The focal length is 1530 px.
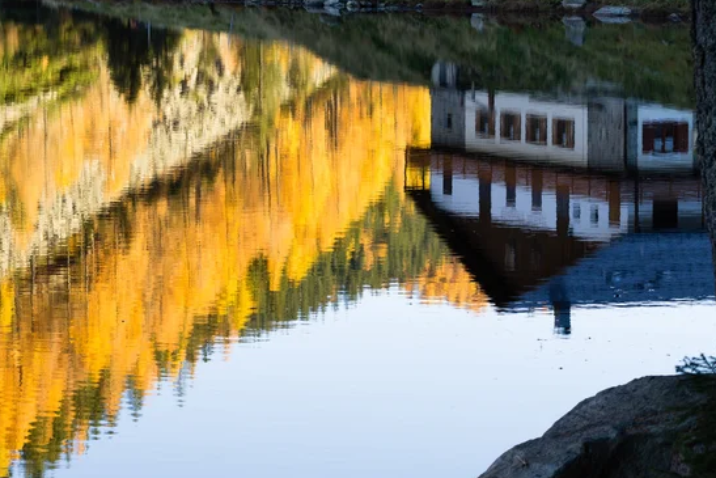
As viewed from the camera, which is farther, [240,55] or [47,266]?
[240,55]

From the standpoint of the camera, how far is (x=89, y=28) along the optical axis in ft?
251

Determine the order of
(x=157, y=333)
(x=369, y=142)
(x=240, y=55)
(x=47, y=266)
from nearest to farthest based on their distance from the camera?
(x=157, y=333)
(x=47, y=266)
(x=369, y=142)
(x=240, y=55)

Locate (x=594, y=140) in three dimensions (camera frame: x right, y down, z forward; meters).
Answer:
(5.68, -2.35, 36.77)

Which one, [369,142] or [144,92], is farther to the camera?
[144,92]

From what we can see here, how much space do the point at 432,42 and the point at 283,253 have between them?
40.7m

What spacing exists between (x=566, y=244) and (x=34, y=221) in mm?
8097

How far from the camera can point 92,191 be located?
86.2 feet

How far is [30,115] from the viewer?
1523 inches

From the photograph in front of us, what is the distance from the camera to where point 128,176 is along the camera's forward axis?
28.2m

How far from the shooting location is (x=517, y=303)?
18383mm

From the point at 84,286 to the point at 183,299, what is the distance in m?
1.44

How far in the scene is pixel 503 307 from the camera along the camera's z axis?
18103mm

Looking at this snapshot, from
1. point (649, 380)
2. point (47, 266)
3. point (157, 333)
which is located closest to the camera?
point (649, 380)

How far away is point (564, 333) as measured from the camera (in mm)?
16383

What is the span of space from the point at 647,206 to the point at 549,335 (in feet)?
39.0

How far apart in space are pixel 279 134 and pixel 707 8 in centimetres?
2646

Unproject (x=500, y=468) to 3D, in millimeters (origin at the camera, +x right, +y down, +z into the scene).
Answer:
(872, 1399, 9376)

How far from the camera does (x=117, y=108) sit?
4009cm

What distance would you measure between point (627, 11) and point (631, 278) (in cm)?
5499

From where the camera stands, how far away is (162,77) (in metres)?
50.2

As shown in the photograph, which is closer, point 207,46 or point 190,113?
point 190,113

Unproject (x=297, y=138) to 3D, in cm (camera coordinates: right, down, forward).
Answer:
(-136, -227, 3462)
